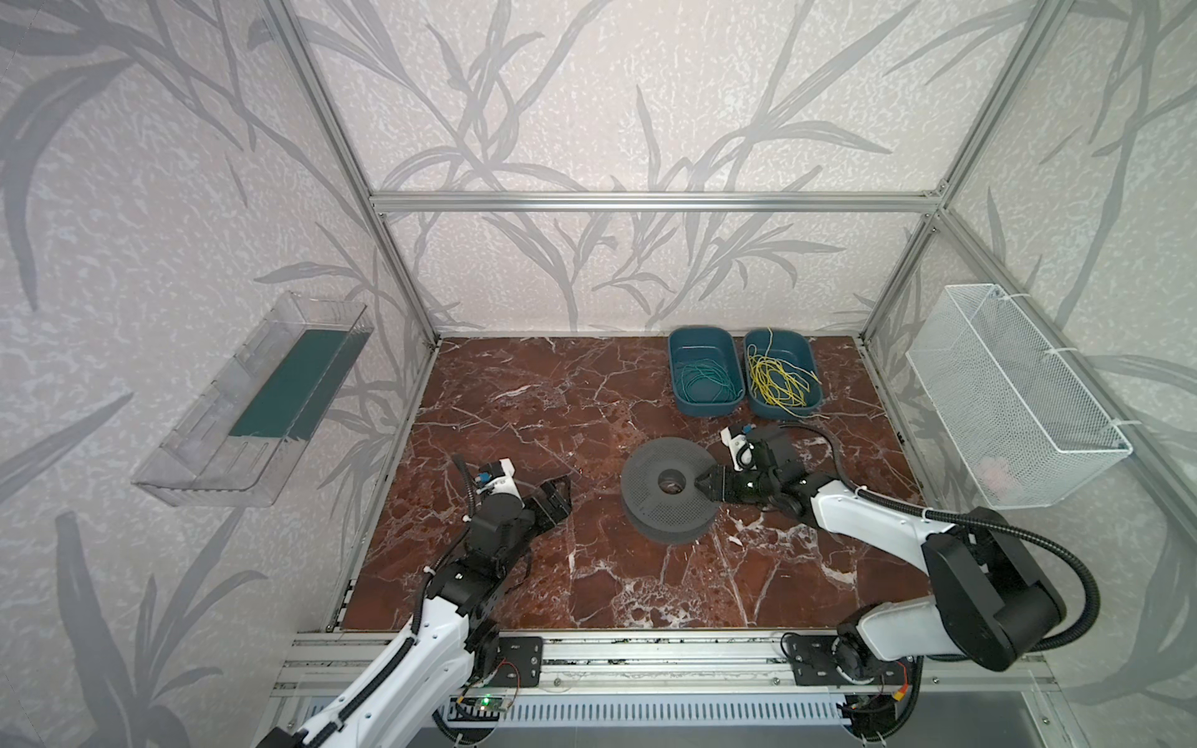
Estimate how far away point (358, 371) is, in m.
0.967
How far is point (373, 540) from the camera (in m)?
0.890
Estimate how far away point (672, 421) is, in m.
1.067
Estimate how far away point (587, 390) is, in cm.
112.8
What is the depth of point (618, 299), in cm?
119.6
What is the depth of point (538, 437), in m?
1.038
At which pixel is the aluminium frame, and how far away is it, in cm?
(417, 300), 115.7 cm
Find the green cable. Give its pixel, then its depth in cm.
(701, 386), 113.9 cm
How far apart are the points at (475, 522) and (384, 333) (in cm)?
65.0
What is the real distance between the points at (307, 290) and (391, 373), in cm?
33.4
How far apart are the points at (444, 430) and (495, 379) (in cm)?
17.1
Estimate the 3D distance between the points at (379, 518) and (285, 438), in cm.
38.2
